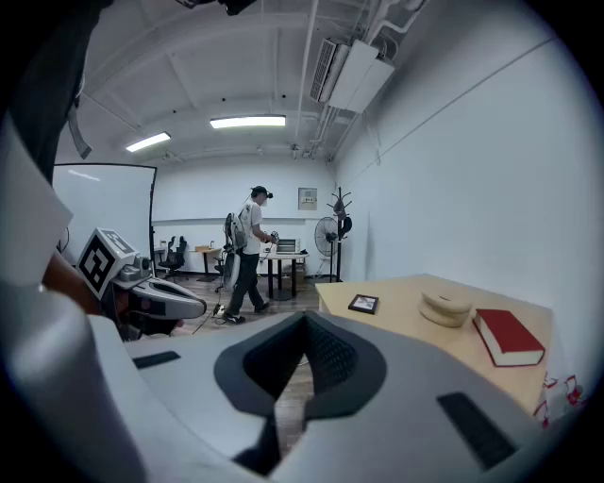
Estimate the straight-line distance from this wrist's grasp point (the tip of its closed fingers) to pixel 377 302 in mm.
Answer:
641

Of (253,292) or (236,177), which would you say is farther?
(236,177)

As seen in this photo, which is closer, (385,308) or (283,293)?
(385,308)

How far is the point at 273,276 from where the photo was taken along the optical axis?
320.1 cm

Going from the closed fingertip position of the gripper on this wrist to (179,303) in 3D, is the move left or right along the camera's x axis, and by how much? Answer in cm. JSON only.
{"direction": "left", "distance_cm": 14.8}

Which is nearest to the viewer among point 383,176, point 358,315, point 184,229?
point 358,315

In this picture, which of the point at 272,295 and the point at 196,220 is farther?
the point at 196,220

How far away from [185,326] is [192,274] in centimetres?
233.3

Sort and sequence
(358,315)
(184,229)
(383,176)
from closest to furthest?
(358,315) < (383,176) < (184,229)

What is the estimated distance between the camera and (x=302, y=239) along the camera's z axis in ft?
11.288

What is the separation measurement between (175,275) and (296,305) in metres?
3.225

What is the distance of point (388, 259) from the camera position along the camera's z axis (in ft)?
5.166

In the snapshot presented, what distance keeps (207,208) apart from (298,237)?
2.425 m

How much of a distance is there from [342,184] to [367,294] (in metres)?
2.823

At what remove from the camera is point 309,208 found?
3.394m

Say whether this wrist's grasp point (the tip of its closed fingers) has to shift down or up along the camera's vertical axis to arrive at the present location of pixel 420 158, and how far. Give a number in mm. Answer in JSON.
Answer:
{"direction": "up", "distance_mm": 874}

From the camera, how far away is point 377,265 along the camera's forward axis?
1.795 meters

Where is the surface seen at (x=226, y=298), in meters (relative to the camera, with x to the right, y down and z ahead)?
(-1.239, 0.929, 2.155)

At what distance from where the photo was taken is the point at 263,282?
305.2 centimetres

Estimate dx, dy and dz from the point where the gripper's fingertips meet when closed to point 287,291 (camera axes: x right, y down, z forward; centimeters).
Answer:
(-23.5, 85.6, 247.3)

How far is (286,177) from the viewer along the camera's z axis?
3274 mm

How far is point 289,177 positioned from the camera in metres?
3.281

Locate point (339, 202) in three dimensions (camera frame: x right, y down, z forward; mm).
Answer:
(535, -568, 1857)

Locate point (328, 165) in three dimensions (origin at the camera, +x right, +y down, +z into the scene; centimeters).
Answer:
(74.1, -202.3, 334.6)

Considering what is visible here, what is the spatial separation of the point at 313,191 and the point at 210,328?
335.0cm

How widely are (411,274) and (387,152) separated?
149.6cm

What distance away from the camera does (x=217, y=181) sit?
3.096 metres
